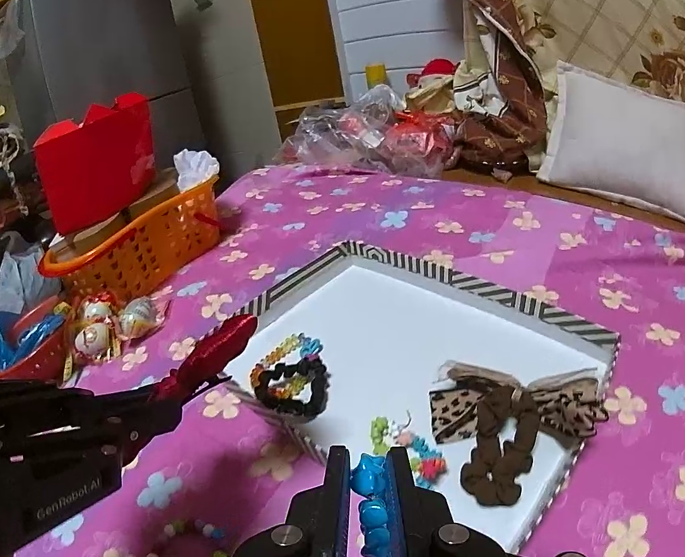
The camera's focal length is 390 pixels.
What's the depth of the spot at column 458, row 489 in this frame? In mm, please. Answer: Roughly 222 millimeters from the viewpoint.
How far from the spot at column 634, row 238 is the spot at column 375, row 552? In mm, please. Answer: Around 573 millimeters, point to point.
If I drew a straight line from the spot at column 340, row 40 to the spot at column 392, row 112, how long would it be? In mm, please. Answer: The distance is about 441 millimeters.
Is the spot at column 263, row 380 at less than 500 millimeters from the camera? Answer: Yes
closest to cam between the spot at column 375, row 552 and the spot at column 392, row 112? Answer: The spot at column 375, row 552 is in front.
